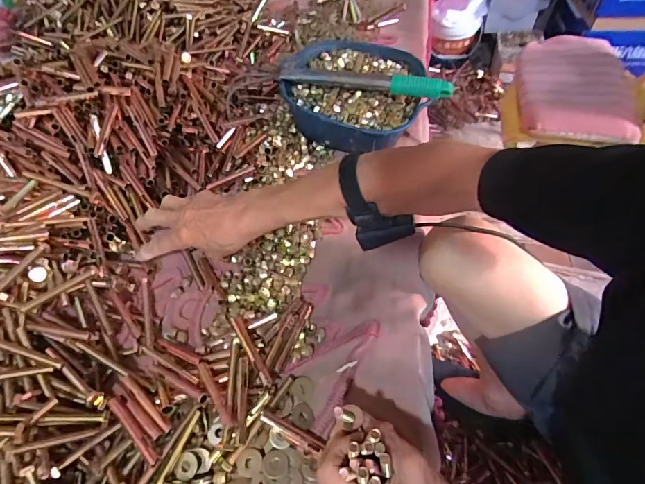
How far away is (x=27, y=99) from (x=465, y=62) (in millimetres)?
1462

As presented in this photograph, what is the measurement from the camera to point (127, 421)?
0.411m

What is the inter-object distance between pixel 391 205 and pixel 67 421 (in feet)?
1.288

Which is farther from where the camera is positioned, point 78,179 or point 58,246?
point 78,179

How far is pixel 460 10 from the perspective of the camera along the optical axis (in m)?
1.510

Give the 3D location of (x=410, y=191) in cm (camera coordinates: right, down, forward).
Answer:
(8.7, -5.0, 40.0)

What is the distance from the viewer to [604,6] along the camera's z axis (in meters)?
1.280

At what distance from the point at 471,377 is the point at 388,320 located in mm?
438

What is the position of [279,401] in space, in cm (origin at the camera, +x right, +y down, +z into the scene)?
(-4.5, 16.9, 43.0)

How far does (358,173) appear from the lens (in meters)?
0.422

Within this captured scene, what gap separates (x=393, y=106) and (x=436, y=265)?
270 mm

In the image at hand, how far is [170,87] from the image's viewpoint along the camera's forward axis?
2.083 feet

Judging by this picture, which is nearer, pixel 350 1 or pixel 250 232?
pixel 250 232

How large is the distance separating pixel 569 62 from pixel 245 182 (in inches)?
37.58

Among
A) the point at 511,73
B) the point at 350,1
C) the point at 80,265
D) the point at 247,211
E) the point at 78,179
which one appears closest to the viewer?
the point at 247,211

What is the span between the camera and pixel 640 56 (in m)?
1.377

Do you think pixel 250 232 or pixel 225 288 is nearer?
pixel 250 232

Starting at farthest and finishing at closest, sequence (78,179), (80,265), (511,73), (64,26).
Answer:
(511,73) → (64,26) → (78,179) → (80,265)

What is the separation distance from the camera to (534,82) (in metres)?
1.002

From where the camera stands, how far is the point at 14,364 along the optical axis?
42.3 centimetres

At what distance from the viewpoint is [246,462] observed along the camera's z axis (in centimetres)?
40.4

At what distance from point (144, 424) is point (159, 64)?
1.786 feet

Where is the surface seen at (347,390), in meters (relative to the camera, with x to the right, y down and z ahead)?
(0.028, 0.162, 0.441)
